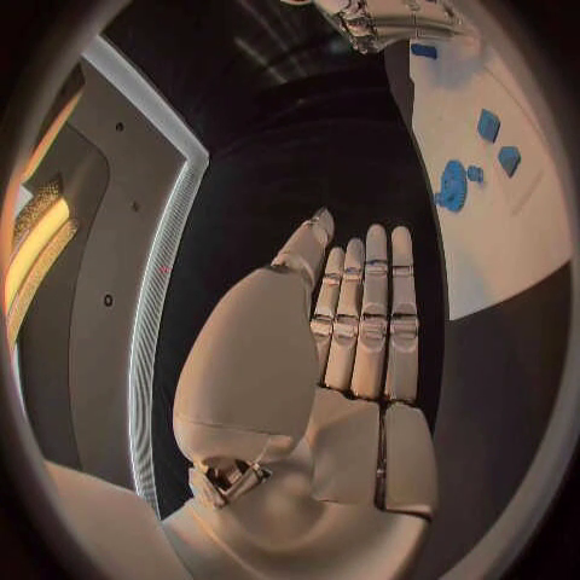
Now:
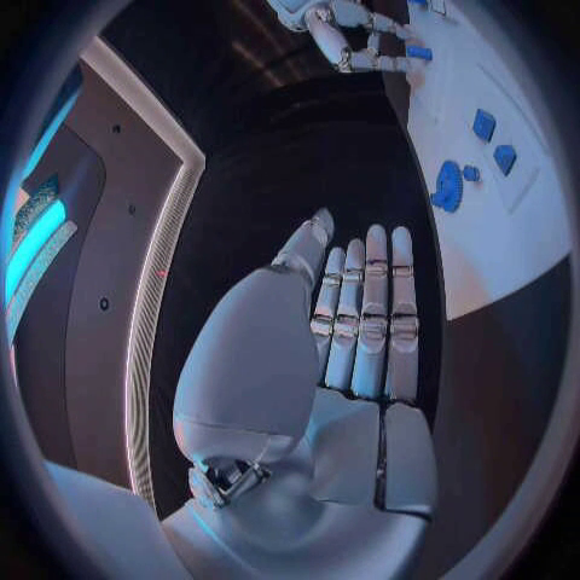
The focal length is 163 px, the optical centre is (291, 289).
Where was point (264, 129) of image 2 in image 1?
[267, 127]
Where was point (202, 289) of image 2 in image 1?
[205, 286]
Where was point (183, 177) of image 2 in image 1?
[186, 174]
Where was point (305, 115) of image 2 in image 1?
[308, 112]
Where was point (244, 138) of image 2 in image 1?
[247, 135]
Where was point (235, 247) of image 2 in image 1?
[237, 244]
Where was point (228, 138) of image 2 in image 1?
[232, 135]
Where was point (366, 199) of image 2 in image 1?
[369, 198]
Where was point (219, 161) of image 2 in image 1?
[222, 158]
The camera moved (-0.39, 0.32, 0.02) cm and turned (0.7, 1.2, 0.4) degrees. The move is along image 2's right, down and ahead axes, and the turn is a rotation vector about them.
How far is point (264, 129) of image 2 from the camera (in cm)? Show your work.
Same point in image 1: (267, 127)
Lens distortion: too large to triangulate
Depth by eye ≈ 125.0 cm
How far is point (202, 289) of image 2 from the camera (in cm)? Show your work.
Same point in image 1: (205, 286)
Lens distortion: too large to triangulate
Depth by eye ≈ 95.4 cm
